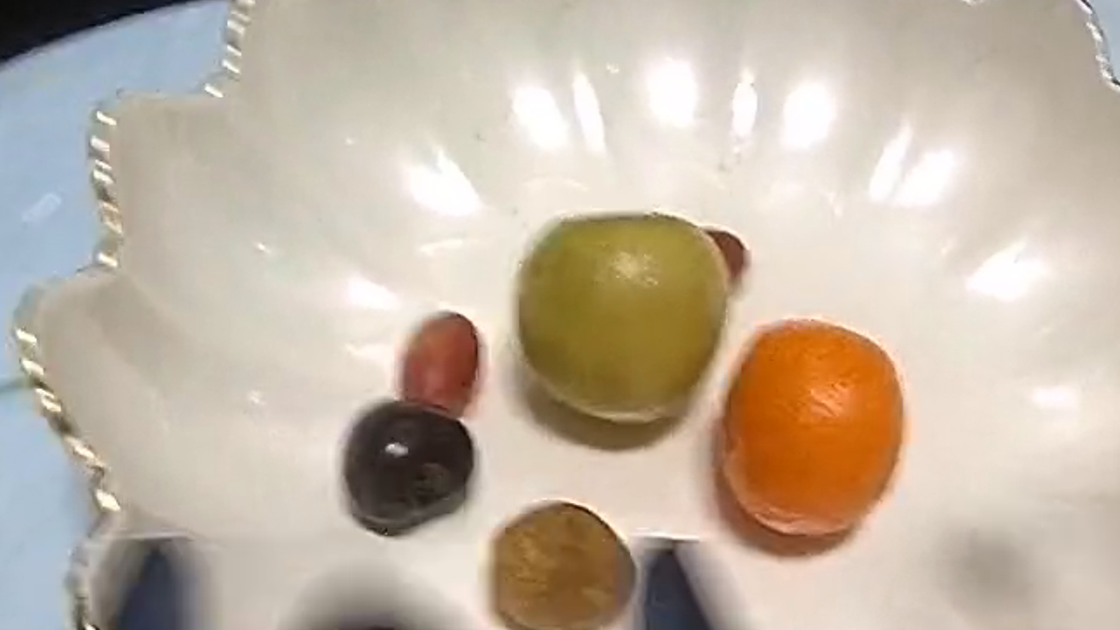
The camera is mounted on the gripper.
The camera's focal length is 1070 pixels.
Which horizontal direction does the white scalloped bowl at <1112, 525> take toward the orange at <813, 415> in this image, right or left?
Left

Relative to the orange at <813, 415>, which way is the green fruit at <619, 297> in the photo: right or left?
Left

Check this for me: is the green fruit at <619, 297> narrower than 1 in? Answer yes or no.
No

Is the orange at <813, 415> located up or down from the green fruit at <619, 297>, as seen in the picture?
Down

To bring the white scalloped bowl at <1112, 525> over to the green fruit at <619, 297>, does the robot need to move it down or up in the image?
Up

